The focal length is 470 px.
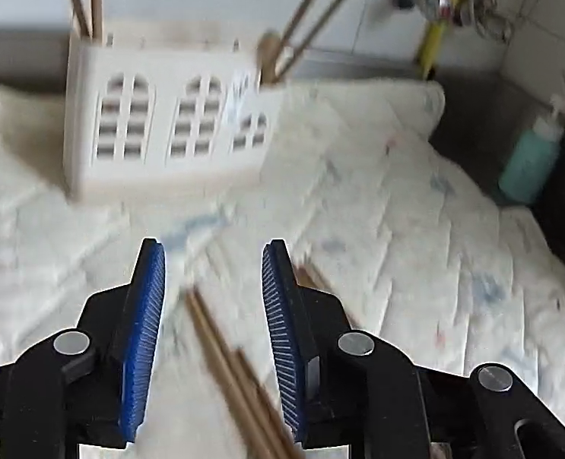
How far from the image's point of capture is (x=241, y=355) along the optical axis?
0.300 meters

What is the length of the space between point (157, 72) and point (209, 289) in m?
0.164

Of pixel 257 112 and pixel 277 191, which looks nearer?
pixel 257 112

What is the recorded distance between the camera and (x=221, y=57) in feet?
1.113

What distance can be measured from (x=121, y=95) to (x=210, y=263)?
0.145 meters

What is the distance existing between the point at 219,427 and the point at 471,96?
61.2 cm

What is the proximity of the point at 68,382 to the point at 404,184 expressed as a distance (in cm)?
52.1

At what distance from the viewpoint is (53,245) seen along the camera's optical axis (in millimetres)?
320

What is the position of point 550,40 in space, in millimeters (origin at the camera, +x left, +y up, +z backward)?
(-435, 266, -607)

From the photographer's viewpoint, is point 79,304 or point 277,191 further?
point 277,191

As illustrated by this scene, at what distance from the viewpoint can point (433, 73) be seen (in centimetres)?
60.5

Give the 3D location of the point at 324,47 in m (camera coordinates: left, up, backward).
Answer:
(-0.053, 0.212, -0.524)

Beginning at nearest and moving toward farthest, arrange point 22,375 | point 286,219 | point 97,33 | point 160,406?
1. point 22,375
2. point 160,406
3. point 97,33
4. point 286,219

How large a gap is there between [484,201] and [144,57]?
1.482 ft

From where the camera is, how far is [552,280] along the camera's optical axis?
462 millimetres

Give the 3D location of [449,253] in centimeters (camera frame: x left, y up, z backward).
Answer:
(-17.0, -2.9, -45.8)

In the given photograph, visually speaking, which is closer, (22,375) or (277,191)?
(22,375)

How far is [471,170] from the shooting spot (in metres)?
0.652

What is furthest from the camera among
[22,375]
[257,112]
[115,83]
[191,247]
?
[257,112]

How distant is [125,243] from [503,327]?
33.4 centimetres

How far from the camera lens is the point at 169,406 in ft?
0.842

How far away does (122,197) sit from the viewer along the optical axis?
37.9cm

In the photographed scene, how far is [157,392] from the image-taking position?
261 millimetres
